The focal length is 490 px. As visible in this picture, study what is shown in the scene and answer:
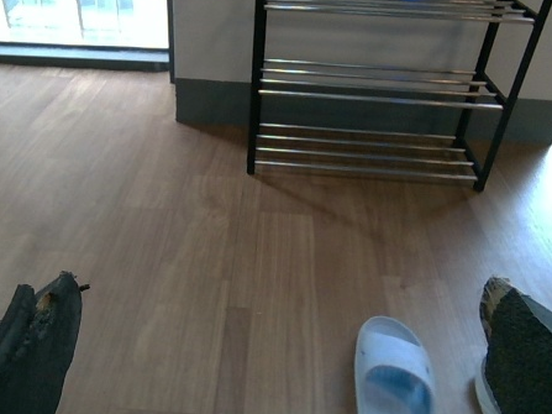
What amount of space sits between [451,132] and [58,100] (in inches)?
41.88

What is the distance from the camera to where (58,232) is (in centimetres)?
83.8

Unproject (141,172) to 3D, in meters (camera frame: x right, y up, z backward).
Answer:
(-0.287, 0.074, -1.027)

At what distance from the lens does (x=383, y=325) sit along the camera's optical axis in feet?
2.34

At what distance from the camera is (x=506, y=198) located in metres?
1.02

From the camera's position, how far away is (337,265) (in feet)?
2.70

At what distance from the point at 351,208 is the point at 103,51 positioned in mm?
1084

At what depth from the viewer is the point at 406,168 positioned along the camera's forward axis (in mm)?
1109

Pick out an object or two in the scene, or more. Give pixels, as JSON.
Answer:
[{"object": "shoe rack", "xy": [382, 82]}]

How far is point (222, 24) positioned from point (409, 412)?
0.88 meters

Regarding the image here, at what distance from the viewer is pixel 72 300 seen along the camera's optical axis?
9.3cm

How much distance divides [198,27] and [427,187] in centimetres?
61.9

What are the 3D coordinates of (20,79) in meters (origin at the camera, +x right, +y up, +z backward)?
(-0.804, 0.400, -1.465)

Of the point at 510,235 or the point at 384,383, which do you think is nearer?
the point at 384,383

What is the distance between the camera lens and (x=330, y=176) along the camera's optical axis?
1059mm

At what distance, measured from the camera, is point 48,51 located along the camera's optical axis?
5.157 feet

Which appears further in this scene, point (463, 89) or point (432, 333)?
point (463, 89)
